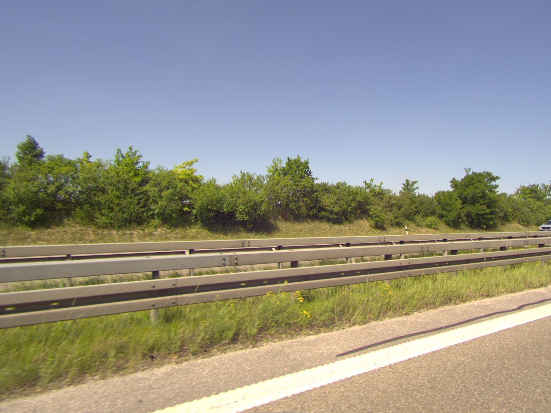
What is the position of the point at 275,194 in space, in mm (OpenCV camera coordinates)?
(9, -1181, 36614)

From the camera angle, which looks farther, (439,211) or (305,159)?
(439,211)

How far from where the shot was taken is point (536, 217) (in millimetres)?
63949

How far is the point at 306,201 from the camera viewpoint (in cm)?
3911

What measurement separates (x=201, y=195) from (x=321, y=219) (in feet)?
50.8

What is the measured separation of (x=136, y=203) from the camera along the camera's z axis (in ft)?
95.0

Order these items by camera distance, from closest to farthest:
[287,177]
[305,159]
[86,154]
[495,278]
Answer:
[495,278] < [86,154] < [287,177] < [305,159]

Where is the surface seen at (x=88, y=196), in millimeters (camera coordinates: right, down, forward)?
(-15298, -782, 28208)

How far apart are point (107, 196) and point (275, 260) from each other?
27410 mm

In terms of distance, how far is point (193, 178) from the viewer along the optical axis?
3502cm

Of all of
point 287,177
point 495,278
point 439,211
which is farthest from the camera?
point 439,211

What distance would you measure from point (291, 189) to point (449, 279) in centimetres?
3222

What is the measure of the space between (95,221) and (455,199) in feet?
151

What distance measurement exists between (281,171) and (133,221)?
57.9 ft

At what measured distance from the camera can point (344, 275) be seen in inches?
202

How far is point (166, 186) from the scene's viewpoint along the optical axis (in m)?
32.6

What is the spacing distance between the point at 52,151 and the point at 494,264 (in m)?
31.5

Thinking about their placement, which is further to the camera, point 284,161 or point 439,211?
point 439,211

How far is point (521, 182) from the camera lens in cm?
7050

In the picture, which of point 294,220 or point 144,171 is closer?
point 144,171

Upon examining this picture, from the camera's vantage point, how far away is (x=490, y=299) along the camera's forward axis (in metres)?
5.72

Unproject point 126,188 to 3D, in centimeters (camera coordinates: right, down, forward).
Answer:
(-1280, -149, 2967)

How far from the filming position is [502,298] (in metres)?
5.82
